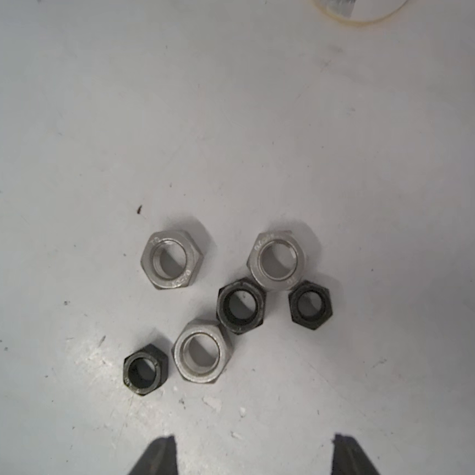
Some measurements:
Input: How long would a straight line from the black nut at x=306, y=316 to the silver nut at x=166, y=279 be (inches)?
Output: About 2.4 inches
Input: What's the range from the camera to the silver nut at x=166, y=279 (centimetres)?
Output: About 16.2 centimetres
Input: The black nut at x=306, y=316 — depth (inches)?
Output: About 6.2 inches
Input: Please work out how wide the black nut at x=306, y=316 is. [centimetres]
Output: About 1.7 centimetres
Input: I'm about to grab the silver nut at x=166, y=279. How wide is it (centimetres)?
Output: About 2.7 centimetres
